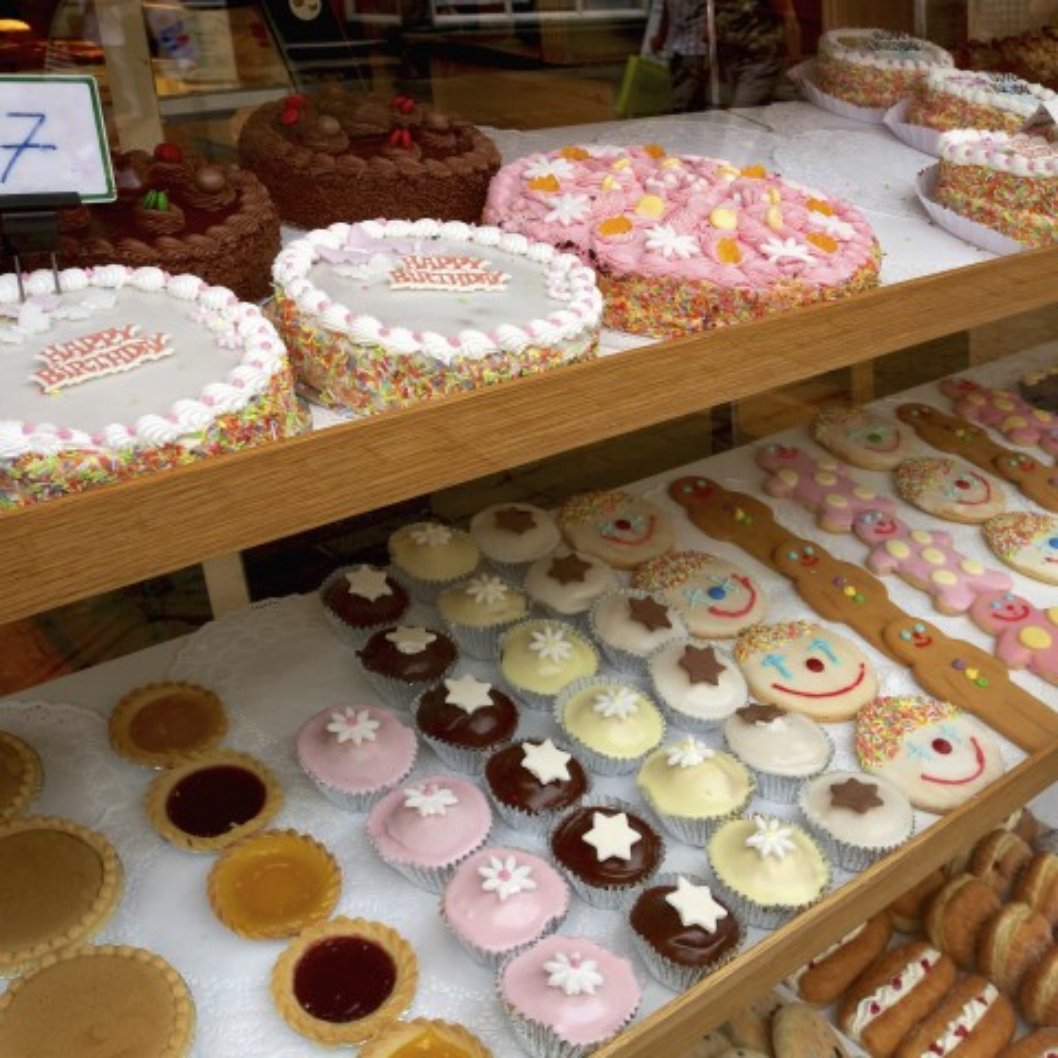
more remote of the cupcake seen at (503, 902) and the clown face cookie seen at (805, 671) - the clown face cookie
more remote of the spot at pixel (814, 605) and the pink iced birthday cake seen at (688, 234) - the spot at pixel (814, 605)
more remote of the spot at pixel (563, 710) and the paper cupcake liner seen at (666, 964) - the spot at pixel (563, 710)
measured depth of the spot at pixel (1050, 232) - 111.2 cm
depth at the spot at pixel (254, 873) - 104.6 cm
